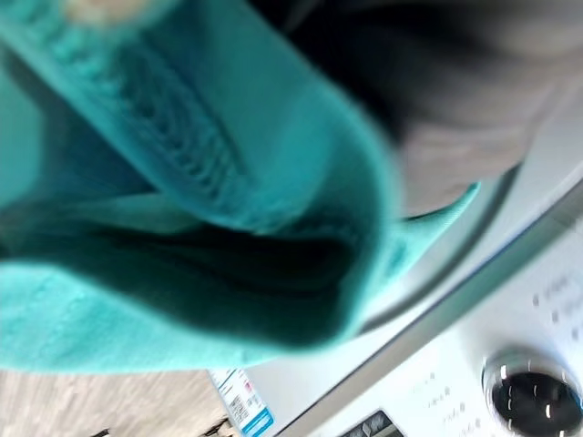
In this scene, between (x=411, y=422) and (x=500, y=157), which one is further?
(x=411, y=422)

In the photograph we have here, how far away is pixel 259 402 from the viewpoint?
0.336m

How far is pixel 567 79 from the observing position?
66mm

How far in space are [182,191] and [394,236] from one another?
2.06 inches

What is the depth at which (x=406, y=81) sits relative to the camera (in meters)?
0.060

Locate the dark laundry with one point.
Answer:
[437,74]

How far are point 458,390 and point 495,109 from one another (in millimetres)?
228

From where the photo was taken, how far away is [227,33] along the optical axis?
53mm

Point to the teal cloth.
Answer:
(183, 182)

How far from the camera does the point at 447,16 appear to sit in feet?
0.152

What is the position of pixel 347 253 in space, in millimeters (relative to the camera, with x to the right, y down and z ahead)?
(12, 4, 67)

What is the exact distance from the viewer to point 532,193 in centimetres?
18.6

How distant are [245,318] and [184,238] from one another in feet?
0.081

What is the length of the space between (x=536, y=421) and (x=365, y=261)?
0.217m

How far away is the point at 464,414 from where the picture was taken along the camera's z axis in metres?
0.217

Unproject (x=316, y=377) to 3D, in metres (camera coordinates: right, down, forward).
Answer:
(0.020, 0.144, 0.287)

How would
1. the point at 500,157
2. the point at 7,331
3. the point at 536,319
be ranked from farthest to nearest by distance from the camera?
the point at 536,319
the point at 500,157
the point at 7,331

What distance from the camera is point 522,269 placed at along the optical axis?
0.624 feet
